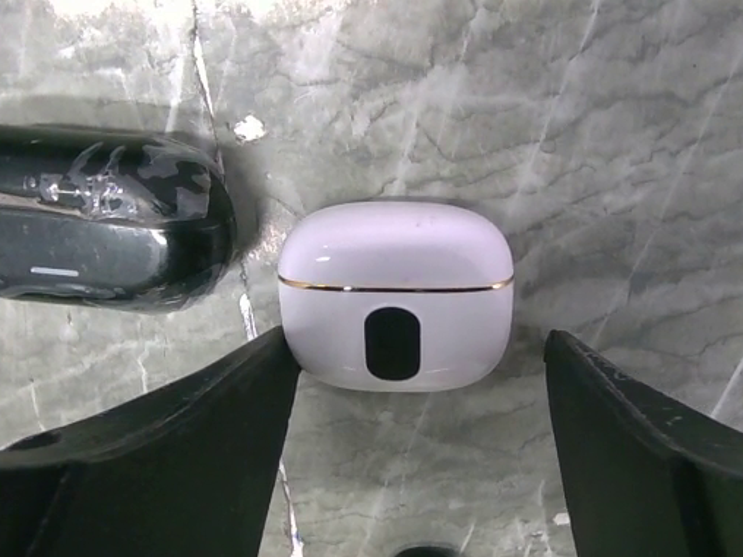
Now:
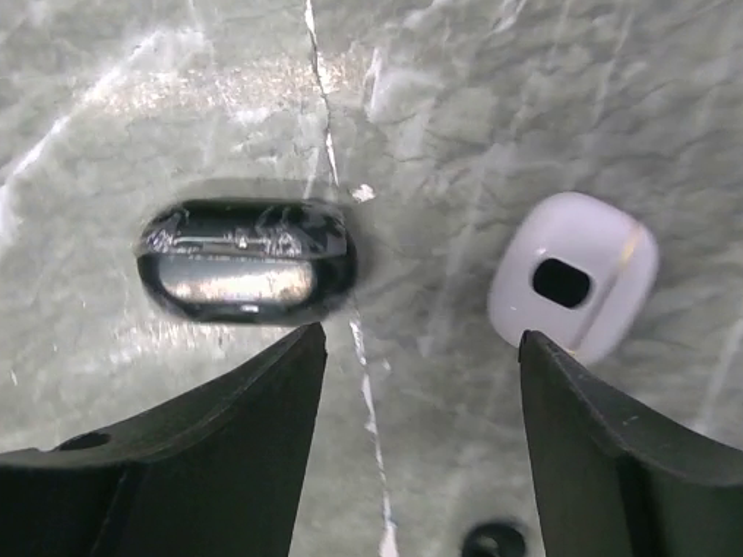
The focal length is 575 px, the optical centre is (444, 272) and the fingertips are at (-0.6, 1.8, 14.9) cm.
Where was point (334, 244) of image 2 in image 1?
[189, 203]
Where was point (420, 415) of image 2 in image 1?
[333, 422]
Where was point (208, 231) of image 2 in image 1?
out of view
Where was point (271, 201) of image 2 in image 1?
[113, 133]
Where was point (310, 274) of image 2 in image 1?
[155, 243]
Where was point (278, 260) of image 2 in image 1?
[104, 222]
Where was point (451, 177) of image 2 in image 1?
[372, 112]
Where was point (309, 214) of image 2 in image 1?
[153, 157]
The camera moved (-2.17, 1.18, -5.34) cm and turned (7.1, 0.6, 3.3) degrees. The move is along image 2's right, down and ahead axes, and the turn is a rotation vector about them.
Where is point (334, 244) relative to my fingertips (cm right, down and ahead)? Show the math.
In image 1: (189, 203)
Lens distortion: small
Corrected for the turn = (189, 203) rotated by (-7.1, -0.6, -3.3) degrees = (182, 289)
Disparity in x = 182 − 334 = -152 px
Pixels from centre = 182 − 444 = -262 px
Depth = (focal length × move right − pixels from centre × move ahead) / disparity = (575 × (-2.17) − (-262) × (-5.34)) / (-152) = (-1247.75 − 1399.08) / (-152) = -2646.83 / (-152) = 17.4 cm
Right of the camera = (x − centre x) × depth / focal length = (334 − 444) × 17.4 / 575 = -3.3 cm
Down from the camera = (y − centre y) × depth / focal length = (244 − 272) × 17.4 / 575 = -0.8 cm
Offset = (right, down, depth) − fingertips = (-3.3, -0.8, 17.4) − (-0.6, 1.8, 14.9) = (-2.7, -2.6, 2.5) cm
Between the fingers? no
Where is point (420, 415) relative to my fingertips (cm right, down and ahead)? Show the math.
In image 1: (333, 422)
Lens distortion: small
Corrected for the turn = (333, 422) rotated by (-7.1, -0.6, -3.3) degrees = (333, 508)
Disparity in y = 508 − 415 = 93 px
Pixels from centre = 508 − 272 = 236 px
Depth = (focal length × move down − pixels from centre × move ahead) / disparity = (575 × 1.18 − 236 × (-5.34)) / 93 = (678.5 − (-1260.24)) / 93 = 1938.74 / 93 = 20.8 cm
Right of the camera = (x − centre x) × depth / focal length = (420 − 444) × 20.8 / 575 = -0.9 cm
Down from the camera = (y − centre y) × depth / focal length = (415 − 272) × 20.8 / 575 = 5.2 cm
Offset = (right, down, depth) − fingertips = (-0.9, 5.2, 20.8) − (-0.6, 1.8, 14.9) = (-0.3, 3.4, 5.9) cm
Between the fingers? no
